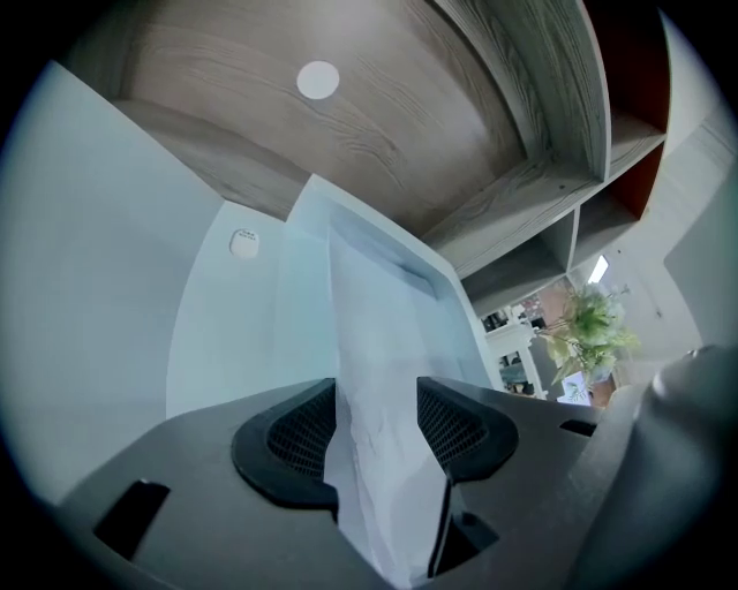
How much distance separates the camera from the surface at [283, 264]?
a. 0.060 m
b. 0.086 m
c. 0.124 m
c.
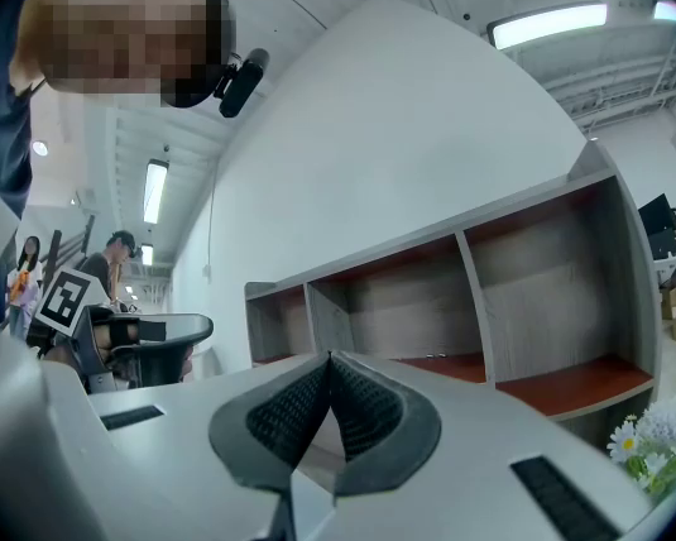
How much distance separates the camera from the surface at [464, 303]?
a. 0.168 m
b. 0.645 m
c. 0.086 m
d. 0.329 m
d.
